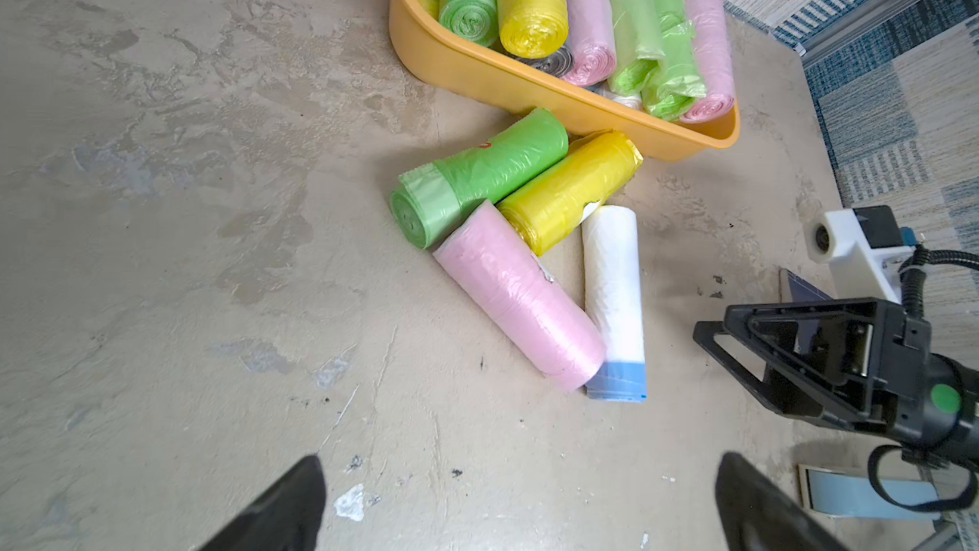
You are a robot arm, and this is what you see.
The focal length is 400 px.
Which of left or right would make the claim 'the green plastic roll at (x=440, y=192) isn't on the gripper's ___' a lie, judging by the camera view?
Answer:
Left
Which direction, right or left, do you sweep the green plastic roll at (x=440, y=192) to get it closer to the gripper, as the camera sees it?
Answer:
Right
